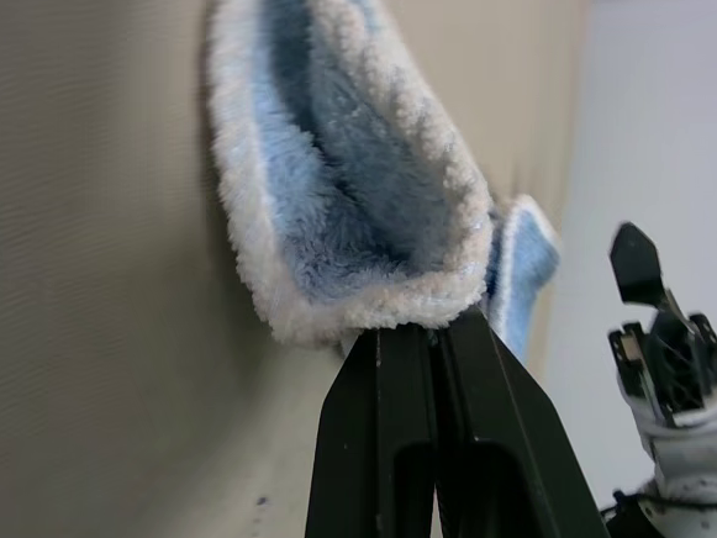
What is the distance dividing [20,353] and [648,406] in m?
0.365

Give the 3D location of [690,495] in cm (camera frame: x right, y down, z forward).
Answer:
(24.0, 16.4, 34.7)

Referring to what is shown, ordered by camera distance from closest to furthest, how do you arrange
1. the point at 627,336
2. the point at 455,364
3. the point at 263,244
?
the point at 455,364
the point at 263,244
the point at 627,336

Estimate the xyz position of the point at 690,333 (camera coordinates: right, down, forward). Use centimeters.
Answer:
(20.4, 4.0, 29.4)

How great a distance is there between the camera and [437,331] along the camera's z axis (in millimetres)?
72

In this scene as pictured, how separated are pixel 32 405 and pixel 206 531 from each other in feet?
0.187

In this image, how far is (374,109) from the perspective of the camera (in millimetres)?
90

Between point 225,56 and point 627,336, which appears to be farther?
point 627,336

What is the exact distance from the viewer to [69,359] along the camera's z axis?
0.082m

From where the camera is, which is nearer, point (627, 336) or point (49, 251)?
point (49, 251)

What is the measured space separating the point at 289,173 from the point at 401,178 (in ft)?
0.078

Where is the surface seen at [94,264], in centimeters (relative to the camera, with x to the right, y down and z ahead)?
(-4.5, -0.1, 8.2)

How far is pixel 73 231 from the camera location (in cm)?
7.9

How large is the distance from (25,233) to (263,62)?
52 millimetres

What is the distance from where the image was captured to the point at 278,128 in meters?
0.099

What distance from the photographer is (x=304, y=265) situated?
9.7 centimetres

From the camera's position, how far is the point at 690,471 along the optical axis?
1.124ft

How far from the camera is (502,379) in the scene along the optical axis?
6.5 cm

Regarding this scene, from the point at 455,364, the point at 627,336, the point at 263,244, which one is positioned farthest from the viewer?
the point at 627,336

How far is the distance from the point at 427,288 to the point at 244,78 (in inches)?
2.16

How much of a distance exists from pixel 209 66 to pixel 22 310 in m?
0.053

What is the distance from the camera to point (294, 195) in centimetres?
10.2
